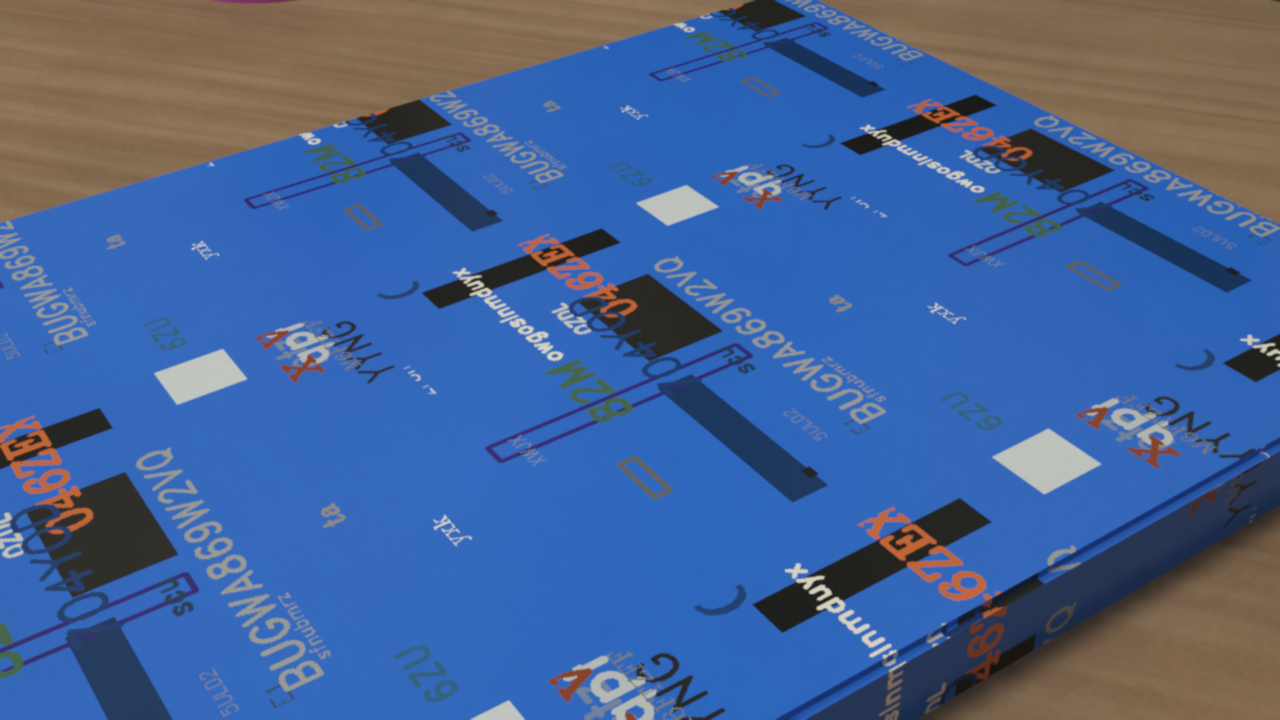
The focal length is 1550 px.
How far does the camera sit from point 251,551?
0.555ft

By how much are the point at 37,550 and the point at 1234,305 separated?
151mm

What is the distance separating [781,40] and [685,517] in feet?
0.426

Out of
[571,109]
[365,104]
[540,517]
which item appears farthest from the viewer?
[365,104]

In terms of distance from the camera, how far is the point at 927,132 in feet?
0.809

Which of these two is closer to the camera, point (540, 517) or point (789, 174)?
point (540, 517)

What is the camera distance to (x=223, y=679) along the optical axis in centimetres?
15.4

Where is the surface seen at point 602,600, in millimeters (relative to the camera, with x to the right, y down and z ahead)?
(-4, 25, 162)

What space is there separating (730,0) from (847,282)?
0.416 feet

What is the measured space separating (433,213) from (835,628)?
10.0 centimetres

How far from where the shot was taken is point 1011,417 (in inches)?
7.31

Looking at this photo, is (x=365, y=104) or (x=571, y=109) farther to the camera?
(x=365, y=104)

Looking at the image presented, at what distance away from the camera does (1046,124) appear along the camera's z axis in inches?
9.76

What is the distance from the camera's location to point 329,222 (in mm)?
227

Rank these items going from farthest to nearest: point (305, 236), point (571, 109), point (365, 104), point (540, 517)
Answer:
point (365, 104)
point (571, 109)
point (305, 236)
point (540, 517)

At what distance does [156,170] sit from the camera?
0.870 feet

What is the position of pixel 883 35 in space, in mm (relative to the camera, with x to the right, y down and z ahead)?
(43, -58, 278)

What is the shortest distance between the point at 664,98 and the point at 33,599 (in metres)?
0.135

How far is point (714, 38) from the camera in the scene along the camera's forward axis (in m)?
0.278

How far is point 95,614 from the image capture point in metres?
0.162

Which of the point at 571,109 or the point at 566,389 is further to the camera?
the point at 571,109

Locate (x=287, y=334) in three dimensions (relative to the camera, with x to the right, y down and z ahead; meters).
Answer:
(-0.046, -0.003, 0.204)

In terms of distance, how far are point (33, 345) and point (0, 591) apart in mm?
48
